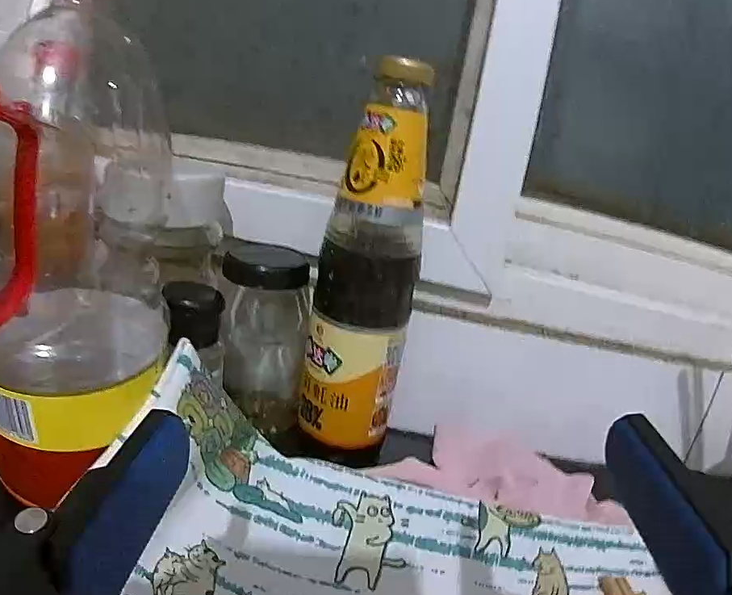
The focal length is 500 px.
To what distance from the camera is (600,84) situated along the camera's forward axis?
344 mm

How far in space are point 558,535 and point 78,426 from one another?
25.6 centimetres

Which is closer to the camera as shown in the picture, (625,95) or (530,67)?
(530,67)

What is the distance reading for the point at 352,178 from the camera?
10.57 inches

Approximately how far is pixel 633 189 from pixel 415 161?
0.728 ft

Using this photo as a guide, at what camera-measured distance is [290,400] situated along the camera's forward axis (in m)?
0.328

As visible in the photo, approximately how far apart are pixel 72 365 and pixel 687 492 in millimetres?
205

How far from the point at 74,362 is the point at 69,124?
0.094 metres

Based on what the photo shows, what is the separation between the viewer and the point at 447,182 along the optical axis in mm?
340

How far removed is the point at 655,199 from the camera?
0.361 metres

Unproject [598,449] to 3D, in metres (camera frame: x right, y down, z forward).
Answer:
(0.181, 0.122, 0.346)

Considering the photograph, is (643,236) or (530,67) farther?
(643,236)

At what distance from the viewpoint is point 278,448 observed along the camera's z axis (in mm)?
316

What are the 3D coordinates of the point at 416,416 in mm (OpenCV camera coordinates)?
(37, 89, 360)

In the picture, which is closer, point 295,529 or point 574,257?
point 295,529

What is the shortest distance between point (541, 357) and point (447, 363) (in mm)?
67

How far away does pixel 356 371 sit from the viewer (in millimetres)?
291

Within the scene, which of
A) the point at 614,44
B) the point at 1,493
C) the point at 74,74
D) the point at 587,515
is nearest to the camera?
the point at 74,74

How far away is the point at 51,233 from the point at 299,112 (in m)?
0.234

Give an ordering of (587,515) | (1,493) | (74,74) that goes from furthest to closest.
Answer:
1. (587,515)
2. (1,493)
3. (74,74)

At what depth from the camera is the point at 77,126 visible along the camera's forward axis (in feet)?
0.521

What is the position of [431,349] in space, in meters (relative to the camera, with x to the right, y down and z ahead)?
(0.046, 0.037, 0.345)

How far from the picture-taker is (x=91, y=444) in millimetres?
185
